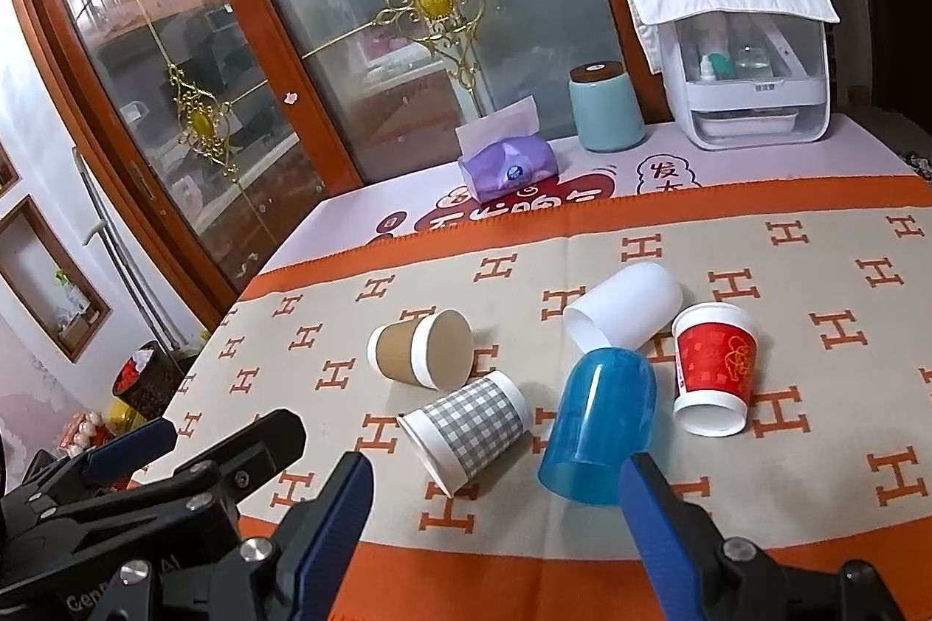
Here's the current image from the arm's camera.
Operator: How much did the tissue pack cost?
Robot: I can't tell its price from the photo.
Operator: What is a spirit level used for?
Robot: It is used to check whether a surface is level or upright.
Operator: Please work out how wide the grey checked cup at (468, 432) is. Give it in centimeters.
Robot: 6.0
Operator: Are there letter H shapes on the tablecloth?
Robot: Yes, the tablecloth has a repeating H pattern.
Operator: What gripper opening do I need for the white cup at (623, 306) (centimeters)?
Robot: 6.3
Operator: Quick one: depth of the white cup at (623, 306) (centimeters)?
Robot: 35.4
Operator: The white cup at (623, 306), length end to end (centimeters)?
Robot: 10.6
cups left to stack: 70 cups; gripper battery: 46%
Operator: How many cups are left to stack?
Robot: There are 70 cups left to stack.
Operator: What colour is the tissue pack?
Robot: Mostly purple.
